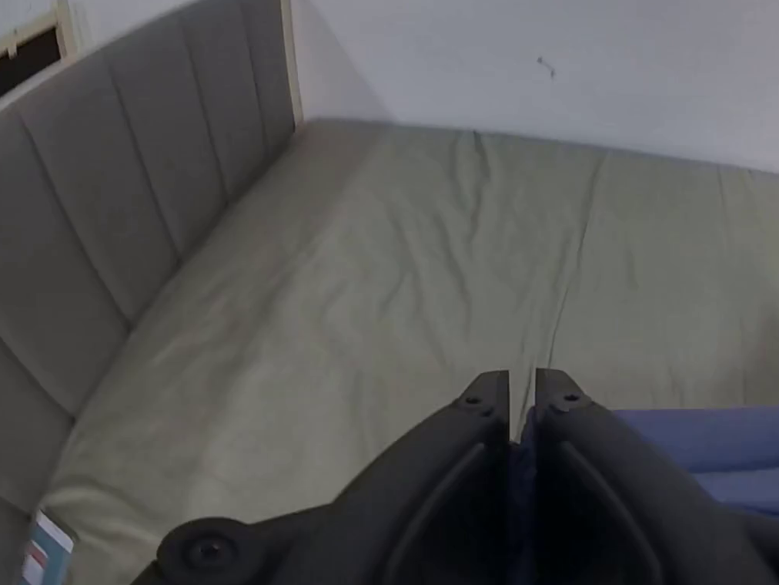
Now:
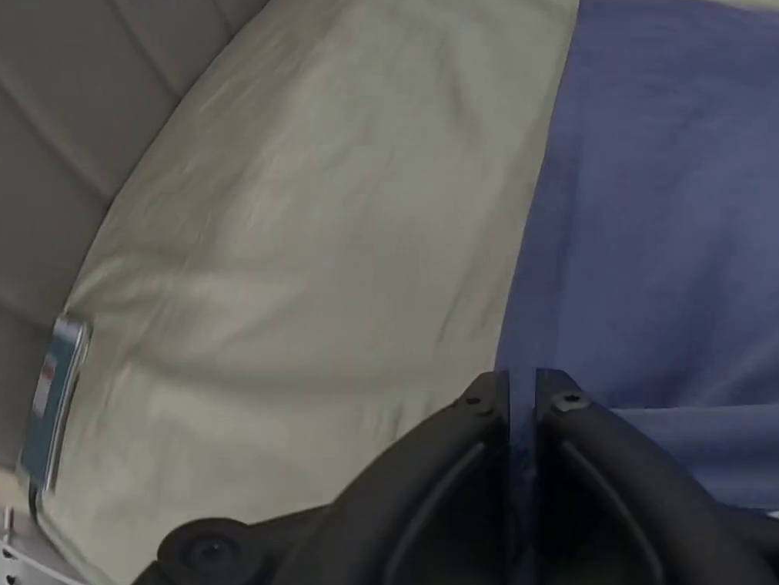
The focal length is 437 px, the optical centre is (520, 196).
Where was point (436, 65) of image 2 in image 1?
[346, 405]
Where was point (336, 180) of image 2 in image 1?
[271, 494]
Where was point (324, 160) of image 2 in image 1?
[261, 471]
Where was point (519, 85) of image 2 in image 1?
hidden
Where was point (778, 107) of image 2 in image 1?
hidden
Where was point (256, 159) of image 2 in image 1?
[207, 446]
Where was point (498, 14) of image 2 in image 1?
[400, 355]
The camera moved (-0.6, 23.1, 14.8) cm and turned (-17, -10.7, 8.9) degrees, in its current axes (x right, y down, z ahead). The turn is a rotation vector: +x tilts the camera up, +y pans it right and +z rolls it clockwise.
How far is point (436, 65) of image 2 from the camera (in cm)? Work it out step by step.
In image 1: (346, 405)
Lens distortion: too large to triangulate
Depth by eye ~ 36.8 cm
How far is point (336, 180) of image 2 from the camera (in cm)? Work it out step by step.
In image 1: (271, 494)
Lens distortion: too large to triangulate
Depth by eye ~ 30.2 cm
